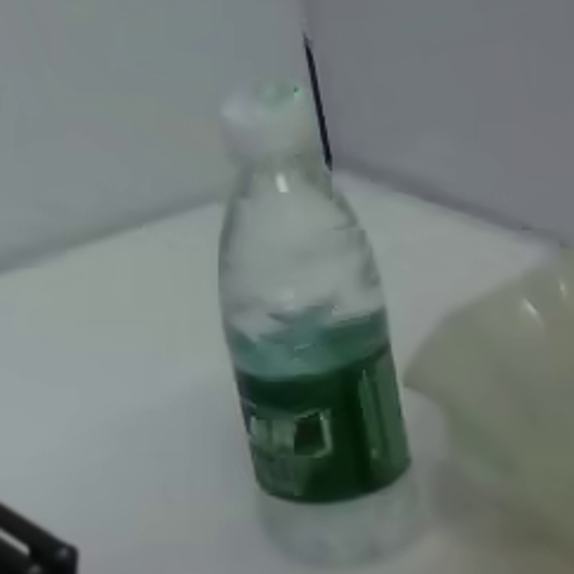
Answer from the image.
how long is the bottle actually, not in the image
Give it in centimeters. No need to be exact.
18 cm.
I need the width of the bottle. Give it in centimeters. No need to be exact.
6 cm.
distance from camera to the bottle, in centimeters? No need to be exact.
49 cm.
How far apart are the bottle at 300,290 and the fruit plate at 527,371 in real space, point to point, in centimeters? No need to be exact.
14 cm.
